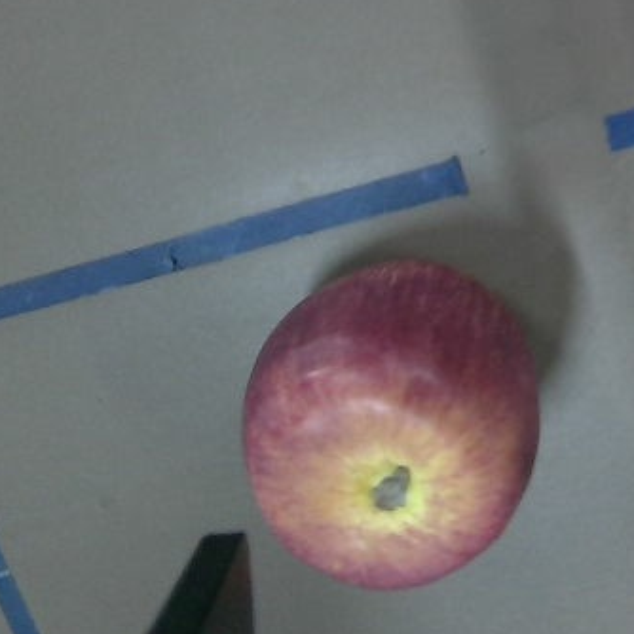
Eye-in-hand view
[request] Quick check: width of the maroon apple?
[reply] about 7.1 cm
[request] Tell me the distance between the camera and the maroon apple.
[reply] about 19.8 cm
